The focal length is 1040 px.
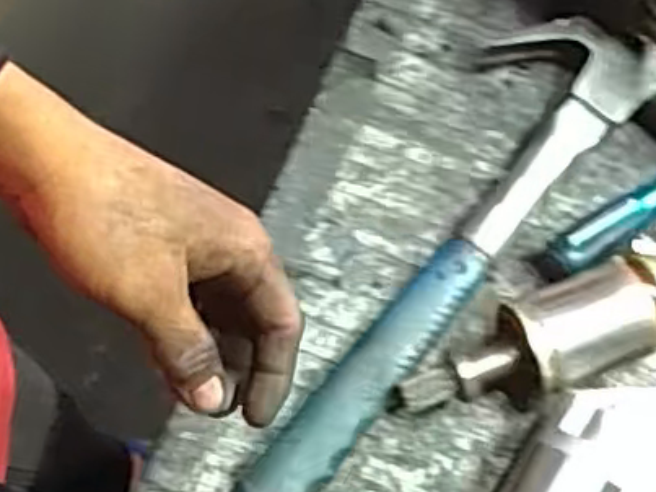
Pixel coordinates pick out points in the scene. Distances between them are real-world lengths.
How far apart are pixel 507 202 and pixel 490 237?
2.1 centimetres

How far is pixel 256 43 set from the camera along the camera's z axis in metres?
1.652

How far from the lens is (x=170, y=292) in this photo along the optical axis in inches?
16.07

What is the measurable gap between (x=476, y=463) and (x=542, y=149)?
174 millimetres

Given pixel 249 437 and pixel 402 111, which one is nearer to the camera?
pixel 249 437

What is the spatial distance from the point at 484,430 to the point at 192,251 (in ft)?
0.689

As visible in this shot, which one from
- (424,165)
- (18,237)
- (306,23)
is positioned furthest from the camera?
(306,23)

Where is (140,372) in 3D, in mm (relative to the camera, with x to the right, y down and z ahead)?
(-260, 175, 1432)

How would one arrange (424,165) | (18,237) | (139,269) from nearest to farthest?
(139,269) < (424,165) < (18,237)

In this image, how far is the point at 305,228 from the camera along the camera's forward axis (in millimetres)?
572

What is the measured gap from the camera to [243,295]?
44.1 centimetres

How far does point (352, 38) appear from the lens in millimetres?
614

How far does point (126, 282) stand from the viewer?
1.309ft

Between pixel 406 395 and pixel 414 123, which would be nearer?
pixel 406 395

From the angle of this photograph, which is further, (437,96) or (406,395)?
(437,96)

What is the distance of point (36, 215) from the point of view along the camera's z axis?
0.406 meters

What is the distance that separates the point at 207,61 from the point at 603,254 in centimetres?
119.3

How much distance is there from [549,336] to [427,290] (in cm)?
6.6

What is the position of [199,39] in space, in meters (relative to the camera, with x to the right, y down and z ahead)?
(-0.203, -0.324, 1.660)

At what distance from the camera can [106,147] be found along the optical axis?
411mm

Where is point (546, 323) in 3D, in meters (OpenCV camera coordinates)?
(0.109, 0.039, 0.521)

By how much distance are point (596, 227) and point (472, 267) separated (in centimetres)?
7.2

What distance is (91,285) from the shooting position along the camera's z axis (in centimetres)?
40.2
